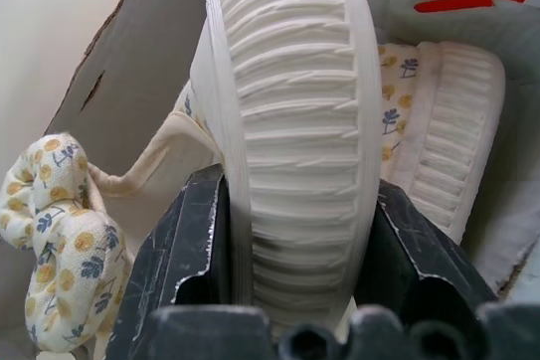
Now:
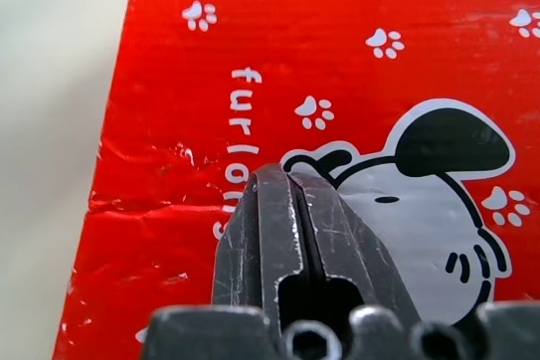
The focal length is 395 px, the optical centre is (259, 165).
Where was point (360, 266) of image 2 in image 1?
on the gripper
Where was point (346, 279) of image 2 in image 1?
on the gripper
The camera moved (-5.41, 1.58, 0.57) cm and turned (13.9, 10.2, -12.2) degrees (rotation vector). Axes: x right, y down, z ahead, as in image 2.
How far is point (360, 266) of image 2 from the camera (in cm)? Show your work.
Same point in image 1: it moves with the camera, so can't triangulate
Depth ≈ 6.2 cm
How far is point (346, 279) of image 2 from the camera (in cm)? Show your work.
Same point in image 1: it moves with the camera, so can't triangulate
Depth ≈ 6.0 cm
